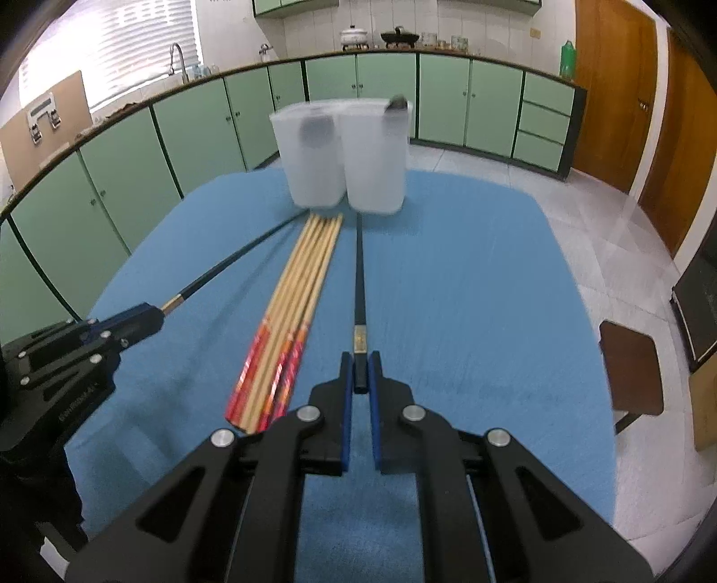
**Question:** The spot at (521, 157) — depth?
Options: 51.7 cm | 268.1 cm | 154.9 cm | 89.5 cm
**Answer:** 154.9 cm

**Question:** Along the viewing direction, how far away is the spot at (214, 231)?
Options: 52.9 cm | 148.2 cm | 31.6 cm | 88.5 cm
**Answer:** 31.6 cm

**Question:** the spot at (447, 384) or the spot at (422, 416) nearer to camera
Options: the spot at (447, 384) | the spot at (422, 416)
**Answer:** the spot at (422, 416)

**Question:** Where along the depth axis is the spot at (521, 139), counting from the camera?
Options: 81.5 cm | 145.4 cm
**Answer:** 145.4 cm

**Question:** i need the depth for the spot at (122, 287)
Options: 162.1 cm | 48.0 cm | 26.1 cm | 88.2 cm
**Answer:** 26.1 cm

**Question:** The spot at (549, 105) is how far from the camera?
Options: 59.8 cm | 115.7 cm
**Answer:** 115.7 cm

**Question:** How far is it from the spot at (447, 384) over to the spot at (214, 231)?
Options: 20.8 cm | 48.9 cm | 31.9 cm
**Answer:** 31.9 cm

